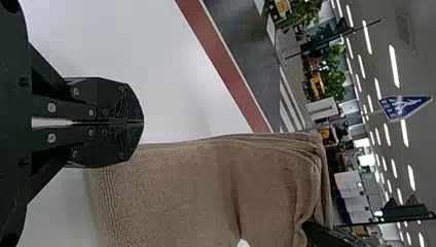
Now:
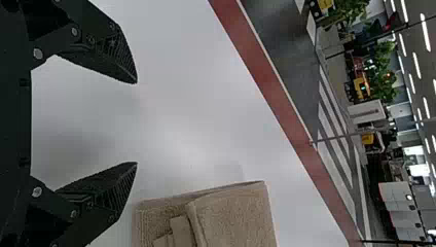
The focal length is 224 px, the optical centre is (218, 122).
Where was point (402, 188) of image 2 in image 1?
[353, 177]
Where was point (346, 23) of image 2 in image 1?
[301, 26]
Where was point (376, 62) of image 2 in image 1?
[329, 63]
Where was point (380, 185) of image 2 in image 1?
[336, 175]
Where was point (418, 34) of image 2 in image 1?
[361, 38]
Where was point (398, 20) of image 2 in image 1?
[345, 25]
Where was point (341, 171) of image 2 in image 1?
hidden
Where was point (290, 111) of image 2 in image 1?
[254, 109]
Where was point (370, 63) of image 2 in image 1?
[324, 64]
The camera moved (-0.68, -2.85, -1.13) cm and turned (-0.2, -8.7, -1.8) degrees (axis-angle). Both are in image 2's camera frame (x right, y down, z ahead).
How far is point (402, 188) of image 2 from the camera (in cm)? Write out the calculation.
Same point in image 1: (353, 177)
Lens distortion: small
Without the rotation = (353, 177) rotated by (0.2, 8.7, 1.8) degrees = (402, 188)
Shift in x = 402 - 402 = 0 px, too small to triangulate
Estimated depth ≈ 614.0 cm
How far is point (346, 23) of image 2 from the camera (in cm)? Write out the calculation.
Same point in image 1: (301, 26)
Lens distortion: small
Without the rotation = (301, 26) rotated by (0.2, 8.7, 1.8) degrees = (346, 21)
Shift in y = 21 - 23 = -2 px, too small to triangulate
Estimated depth ≈ 760.0 cm
